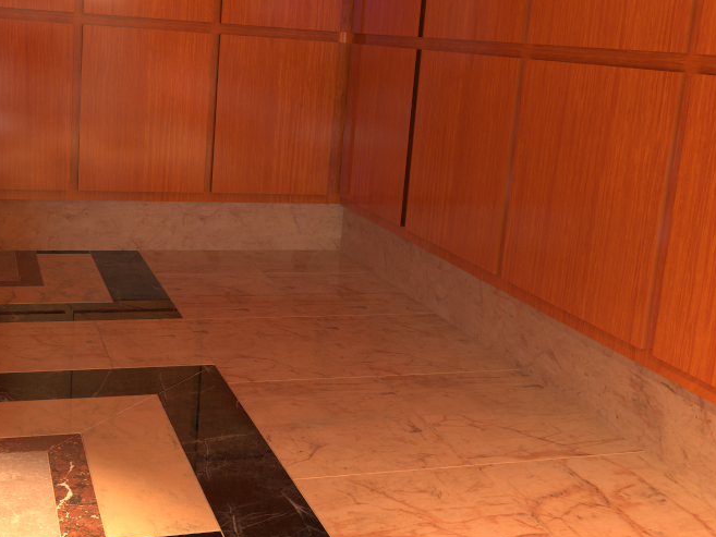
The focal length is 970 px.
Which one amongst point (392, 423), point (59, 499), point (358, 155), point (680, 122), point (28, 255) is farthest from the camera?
point (358, 155)

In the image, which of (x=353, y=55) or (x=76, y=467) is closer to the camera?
(x=76, y=467)

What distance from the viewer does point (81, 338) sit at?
10.7 ft

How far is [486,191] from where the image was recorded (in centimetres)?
347

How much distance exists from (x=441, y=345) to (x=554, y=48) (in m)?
1.13

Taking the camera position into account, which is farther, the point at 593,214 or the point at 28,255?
the point at 28,255

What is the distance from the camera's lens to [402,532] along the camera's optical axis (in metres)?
2.20

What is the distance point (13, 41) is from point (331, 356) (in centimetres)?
205

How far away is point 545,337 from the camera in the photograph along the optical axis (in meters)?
3.23

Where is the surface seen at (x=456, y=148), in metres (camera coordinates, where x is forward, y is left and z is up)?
(3.67, -0.37, 0.45)

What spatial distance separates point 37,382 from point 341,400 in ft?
2.98

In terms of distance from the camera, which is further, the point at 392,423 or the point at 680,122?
the point at 392,423

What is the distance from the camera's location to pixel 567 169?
3.01 meters

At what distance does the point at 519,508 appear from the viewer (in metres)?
2.37

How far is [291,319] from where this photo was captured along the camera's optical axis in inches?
145

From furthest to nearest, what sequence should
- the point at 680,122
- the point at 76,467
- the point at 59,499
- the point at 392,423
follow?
the point at 392,423 → the point at 680,122 → the point at 76,467 → the point at 59,499

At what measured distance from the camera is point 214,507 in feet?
7.28

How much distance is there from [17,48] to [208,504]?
2652 millimetres

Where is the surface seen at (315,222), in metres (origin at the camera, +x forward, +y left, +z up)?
(4.87, 0.22, 0.23)

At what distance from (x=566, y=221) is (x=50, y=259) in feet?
7.73

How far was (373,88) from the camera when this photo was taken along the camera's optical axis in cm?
440

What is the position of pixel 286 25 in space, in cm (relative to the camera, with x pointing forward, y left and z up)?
(451, 34, 115)

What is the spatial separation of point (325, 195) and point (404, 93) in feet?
2.98
